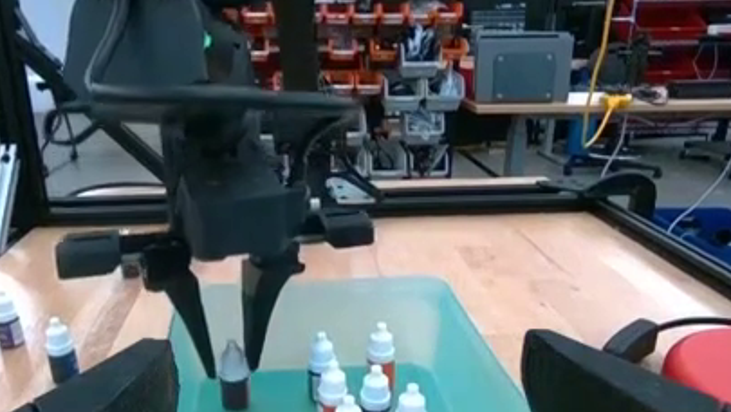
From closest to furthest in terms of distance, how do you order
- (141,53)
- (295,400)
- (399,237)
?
(141,53) < (295,400) < (399,237)

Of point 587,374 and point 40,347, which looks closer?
point 587,374

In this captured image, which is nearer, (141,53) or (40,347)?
(141,53)

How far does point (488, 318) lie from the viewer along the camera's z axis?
1.632 ft

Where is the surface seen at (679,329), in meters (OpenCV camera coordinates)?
(0.246, 0.099, 0.484)

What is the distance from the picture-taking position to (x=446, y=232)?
0.696 metres

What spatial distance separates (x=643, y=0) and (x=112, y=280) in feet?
13.047

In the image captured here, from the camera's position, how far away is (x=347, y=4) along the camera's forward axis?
2.148 metres

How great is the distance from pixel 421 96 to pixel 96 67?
201.2cm

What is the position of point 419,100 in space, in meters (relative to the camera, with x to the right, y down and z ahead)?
(0.188, -0.380, 2.198)

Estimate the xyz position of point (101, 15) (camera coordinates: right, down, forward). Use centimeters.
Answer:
(-10.8, -7.8, 23.4)

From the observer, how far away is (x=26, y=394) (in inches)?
14.59

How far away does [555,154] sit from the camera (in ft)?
12.363

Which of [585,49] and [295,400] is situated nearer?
[295,400]

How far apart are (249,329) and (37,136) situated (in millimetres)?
497

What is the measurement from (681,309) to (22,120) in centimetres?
71.0

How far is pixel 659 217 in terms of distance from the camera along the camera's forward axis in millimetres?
2687

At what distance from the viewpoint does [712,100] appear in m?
2.339

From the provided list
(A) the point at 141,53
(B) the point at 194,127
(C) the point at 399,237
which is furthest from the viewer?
(C) the point at 399,237

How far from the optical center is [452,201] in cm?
76.8

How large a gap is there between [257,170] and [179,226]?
2.61 inches

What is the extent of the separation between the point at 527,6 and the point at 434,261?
3462 millimetres

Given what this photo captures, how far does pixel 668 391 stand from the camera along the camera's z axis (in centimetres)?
8.1
